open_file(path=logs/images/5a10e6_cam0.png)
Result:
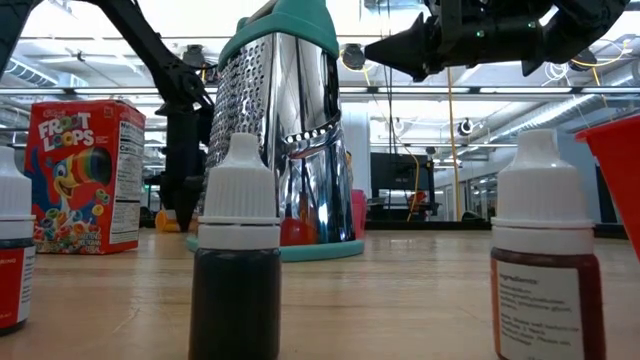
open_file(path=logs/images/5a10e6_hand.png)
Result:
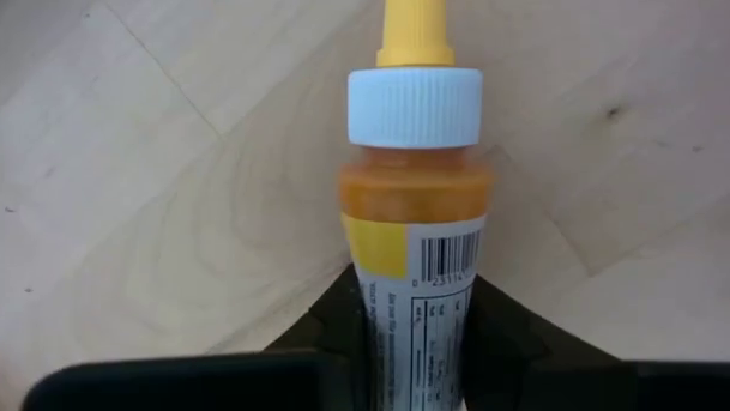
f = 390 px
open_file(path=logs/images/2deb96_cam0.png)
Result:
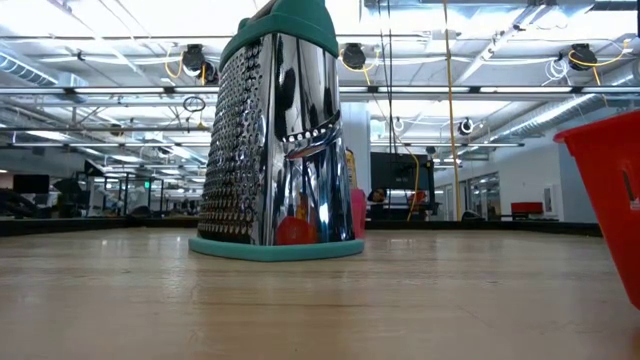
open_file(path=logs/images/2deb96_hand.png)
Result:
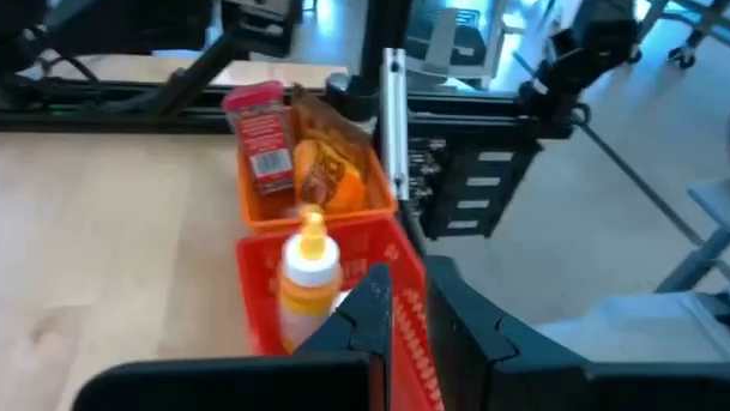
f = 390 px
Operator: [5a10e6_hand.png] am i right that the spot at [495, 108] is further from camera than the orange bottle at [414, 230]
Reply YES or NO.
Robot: YES
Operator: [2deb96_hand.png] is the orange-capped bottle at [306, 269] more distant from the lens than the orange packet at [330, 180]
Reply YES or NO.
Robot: NO
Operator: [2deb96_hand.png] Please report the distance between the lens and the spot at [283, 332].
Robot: 24.5 cm from the camera.
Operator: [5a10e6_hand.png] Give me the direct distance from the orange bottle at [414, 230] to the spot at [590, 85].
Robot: I get 5.7 cm.
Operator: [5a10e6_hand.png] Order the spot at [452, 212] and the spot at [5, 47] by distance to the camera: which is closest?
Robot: The spot at [452, 212] is the nearer one.
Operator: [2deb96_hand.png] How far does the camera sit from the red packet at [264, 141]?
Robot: It's about 31.3 cm away.
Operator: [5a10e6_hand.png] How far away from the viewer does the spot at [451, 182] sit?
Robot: Close to 6.5 cm.
